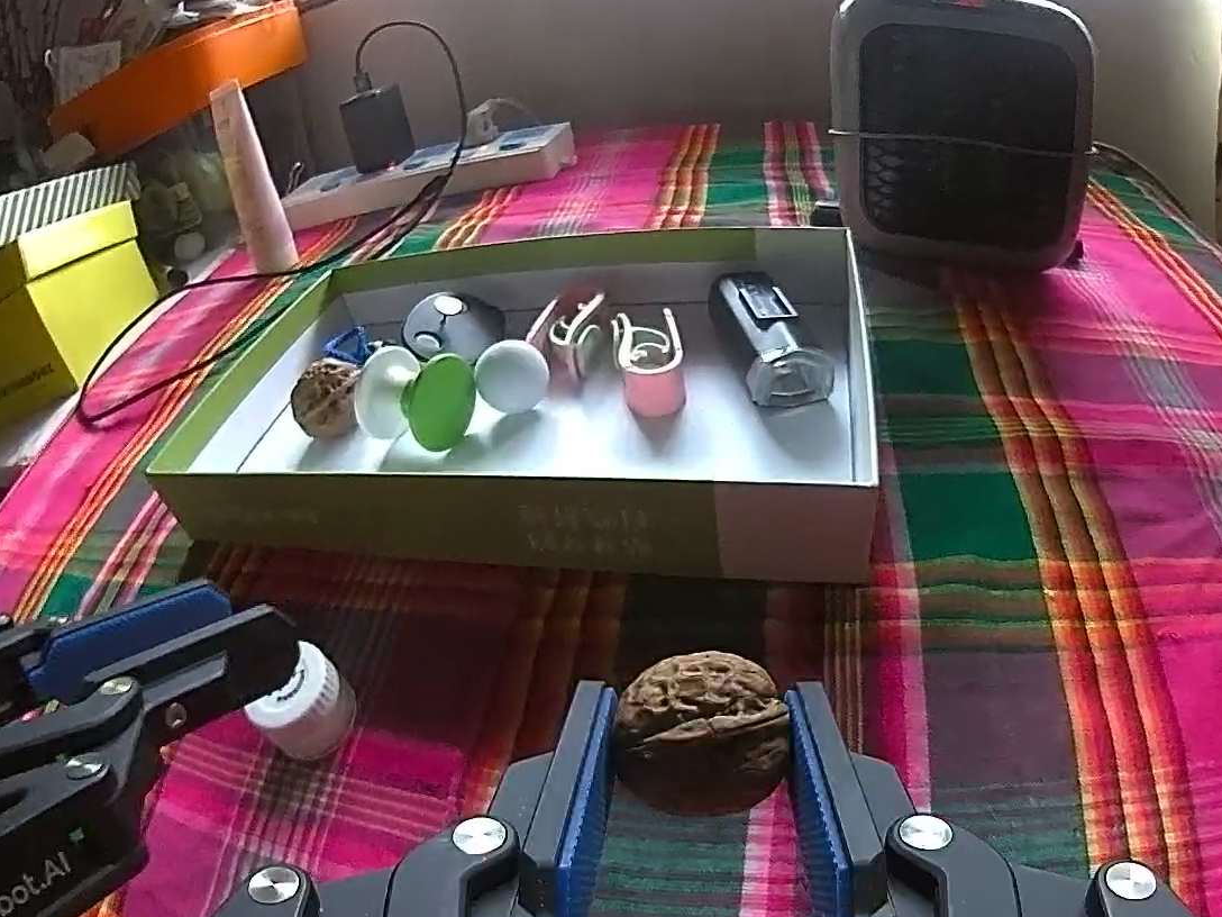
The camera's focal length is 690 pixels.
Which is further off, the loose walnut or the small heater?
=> the small heater
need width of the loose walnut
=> 28 mm
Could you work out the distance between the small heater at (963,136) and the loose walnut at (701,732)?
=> 265 mm
